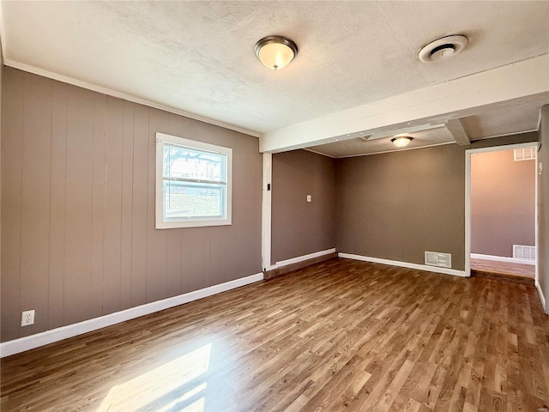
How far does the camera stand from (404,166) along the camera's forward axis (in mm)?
5211

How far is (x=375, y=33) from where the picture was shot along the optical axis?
169 cm

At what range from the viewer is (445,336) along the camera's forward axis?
2.43 meters

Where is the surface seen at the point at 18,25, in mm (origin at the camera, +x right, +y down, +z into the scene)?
(-1754, -1237, 1663)

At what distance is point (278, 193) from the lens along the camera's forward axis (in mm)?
4660

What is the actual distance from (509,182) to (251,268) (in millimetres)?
6078

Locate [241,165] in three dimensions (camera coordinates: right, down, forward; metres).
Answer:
(-0.54, -0.66, 3.94)

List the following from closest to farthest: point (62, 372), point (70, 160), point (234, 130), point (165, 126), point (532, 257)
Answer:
1. point (62, 372)
2. point (70, 160)
3. point (165, 126)
4. point (234, 130)
5. point (532, 257)

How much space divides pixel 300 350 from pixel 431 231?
403cm

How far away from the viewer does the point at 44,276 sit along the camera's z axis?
2.24 meters

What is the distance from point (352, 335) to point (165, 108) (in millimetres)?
3371

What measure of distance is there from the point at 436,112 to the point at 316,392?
2.68m

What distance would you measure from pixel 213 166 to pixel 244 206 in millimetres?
836

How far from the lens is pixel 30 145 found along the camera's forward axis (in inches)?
85.8

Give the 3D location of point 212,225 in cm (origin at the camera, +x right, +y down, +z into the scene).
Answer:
(-91, 28, 354)

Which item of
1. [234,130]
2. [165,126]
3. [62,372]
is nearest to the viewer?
[62,372]

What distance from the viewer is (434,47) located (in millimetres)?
1801

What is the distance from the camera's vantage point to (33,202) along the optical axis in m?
2.19

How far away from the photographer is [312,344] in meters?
2.29

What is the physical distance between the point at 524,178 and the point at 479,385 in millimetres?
5686

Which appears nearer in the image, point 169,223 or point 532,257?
point 169,223

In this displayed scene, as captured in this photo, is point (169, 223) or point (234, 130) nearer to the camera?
point (169, 223)

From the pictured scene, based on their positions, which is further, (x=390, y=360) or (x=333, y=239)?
(x=333, y=239)
